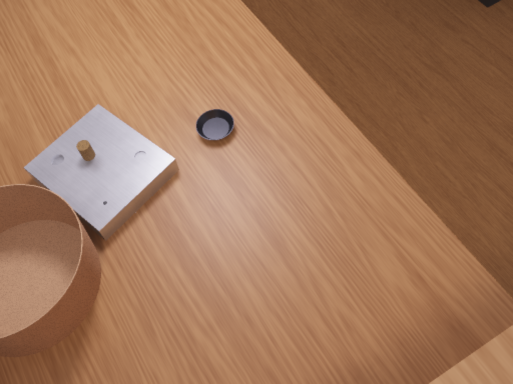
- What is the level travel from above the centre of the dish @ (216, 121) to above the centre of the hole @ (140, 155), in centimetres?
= 12.5
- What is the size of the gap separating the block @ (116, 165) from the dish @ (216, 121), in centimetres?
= 6.0
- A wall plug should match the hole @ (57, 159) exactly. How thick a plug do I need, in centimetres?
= 2.0
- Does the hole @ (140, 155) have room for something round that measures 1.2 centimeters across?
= yes
